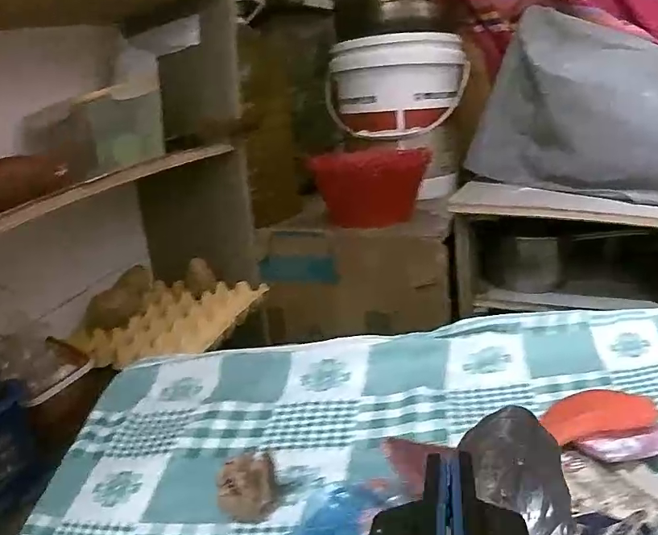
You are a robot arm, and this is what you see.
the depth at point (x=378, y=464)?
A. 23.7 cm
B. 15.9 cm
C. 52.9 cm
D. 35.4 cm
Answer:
D
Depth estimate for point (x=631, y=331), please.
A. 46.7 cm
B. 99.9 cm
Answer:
A
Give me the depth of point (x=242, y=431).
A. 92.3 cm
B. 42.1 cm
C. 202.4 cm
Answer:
B
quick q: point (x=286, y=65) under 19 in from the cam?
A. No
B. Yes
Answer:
A
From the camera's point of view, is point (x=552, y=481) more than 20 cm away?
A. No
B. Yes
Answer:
A
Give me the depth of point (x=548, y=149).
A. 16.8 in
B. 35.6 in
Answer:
B
